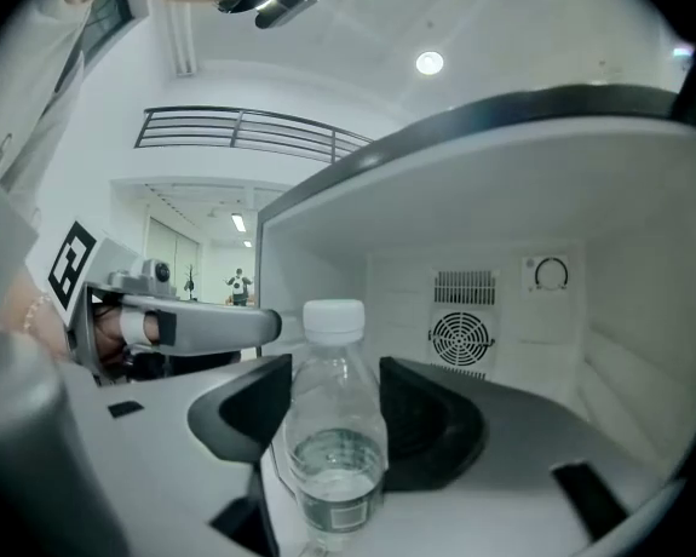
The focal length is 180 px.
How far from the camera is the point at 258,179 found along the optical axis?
1992 millimetres

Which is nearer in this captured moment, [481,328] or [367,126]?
[481,328]

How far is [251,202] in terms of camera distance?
2808mm

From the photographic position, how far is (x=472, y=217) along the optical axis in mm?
139

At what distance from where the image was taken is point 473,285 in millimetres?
232

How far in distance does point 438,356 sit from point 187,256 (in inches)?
246.75

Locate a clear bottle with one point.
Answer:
[337,440]

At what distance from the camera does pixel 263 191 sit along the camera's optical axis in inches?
106.32

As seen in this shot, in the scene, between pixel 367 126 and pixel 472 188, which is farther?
pixel 367 126

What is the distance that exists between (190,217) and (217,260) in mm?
1735

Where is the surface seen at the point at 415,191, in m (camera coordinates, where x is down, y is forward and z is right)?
(-0.057, 0.109, 0.046)

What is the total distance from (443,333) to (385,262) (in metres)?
0.154

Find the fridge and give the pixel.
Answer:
(626, 320)

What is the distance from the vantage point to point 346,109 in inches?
112.77

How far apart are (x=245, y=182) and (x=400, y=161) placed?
2643 mm

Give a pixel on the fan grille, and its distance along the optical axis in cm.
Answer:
(464, 337), 23.0 cm

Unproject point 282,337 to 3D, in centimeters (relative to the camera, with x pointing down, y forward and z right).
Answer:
(7.9, 22.6, -8.6)

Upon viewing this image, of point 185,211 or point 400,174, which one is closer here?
point 400,174

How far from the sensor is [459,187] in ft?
0.313

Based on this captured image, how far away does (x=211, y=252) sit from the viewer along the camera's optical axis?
4766mm
